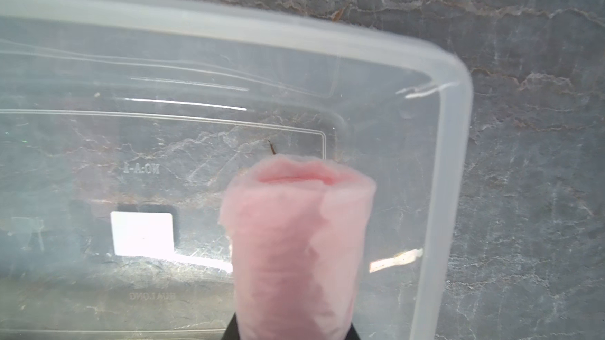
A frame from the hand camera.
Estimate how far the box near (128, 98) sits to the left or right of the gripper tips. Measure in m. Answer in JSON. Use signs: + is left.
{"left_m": 0.104}
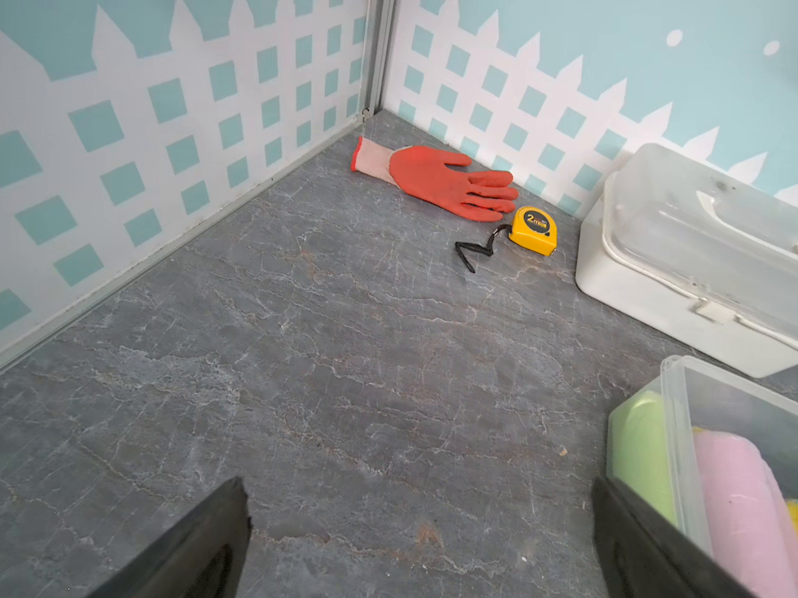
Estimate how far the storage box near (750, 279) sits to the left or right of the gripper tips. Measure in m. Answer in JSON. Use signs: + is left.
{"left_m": -0.331}
